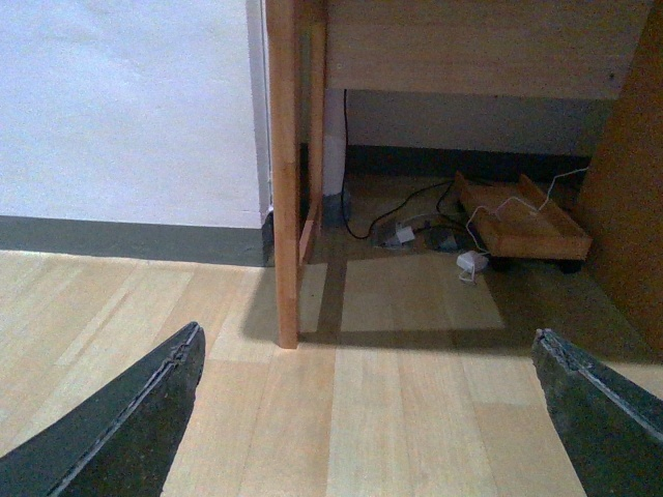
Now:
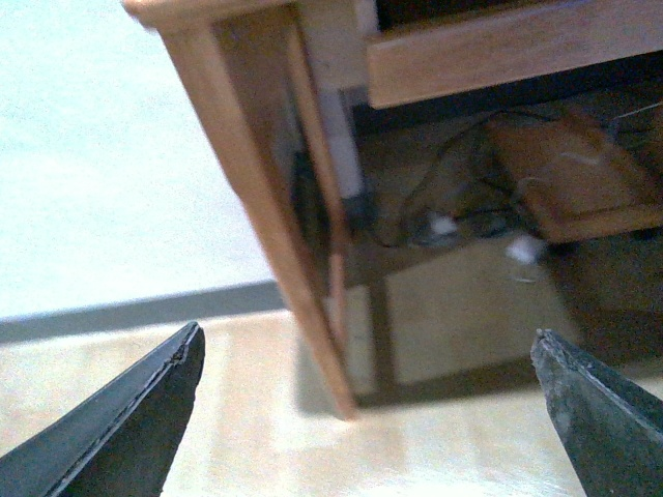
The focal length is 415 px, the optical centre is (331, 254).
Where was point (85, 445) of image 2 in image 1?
on the gripper
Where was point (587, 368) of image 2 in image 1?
on the gripper
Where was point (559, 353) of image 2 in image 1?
on the gripper
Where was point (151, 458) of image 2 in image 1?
on the gripper
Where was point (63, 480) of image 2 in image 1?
on the gripper
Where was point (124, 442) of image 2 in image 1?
on the gripper
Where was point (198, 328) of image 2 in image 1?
on the gripper
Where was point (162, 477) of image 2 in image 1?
on the gripper
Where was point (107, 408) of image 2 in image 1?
on the gripper
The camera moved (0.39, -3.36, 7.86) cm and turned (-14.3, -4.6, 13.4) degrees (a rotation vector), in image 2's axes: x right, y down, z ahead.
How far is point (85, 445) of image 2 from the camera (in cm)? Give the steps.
In image 1: it moves with the camera, so can't triangulate
Depth by eye: about 6.2 cm
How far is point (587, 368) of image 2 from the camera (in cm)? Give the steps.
In image 1: it moves with the camera, so can't triangulate
Depth by eye: about 8.4 cm
